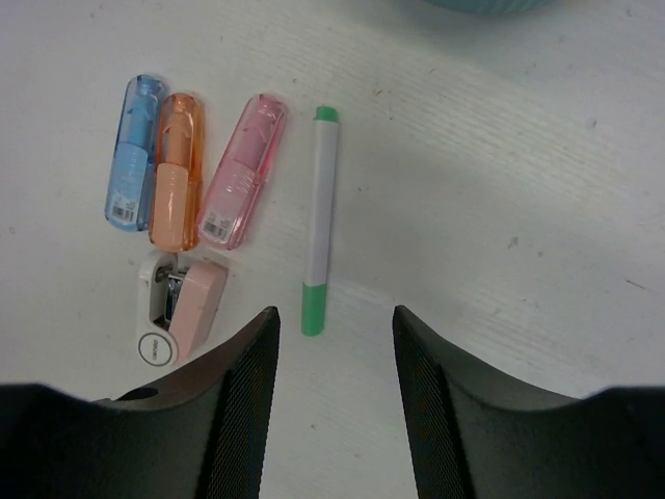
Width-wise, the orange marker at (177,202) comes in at 23 mm.
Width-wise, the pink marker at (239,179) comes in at 25 mm.
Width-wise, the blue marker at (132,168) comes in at 22 mm.
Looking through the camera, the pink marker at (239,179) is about 212 mm away.
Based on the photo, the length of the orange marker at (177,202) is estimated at 84 mm.
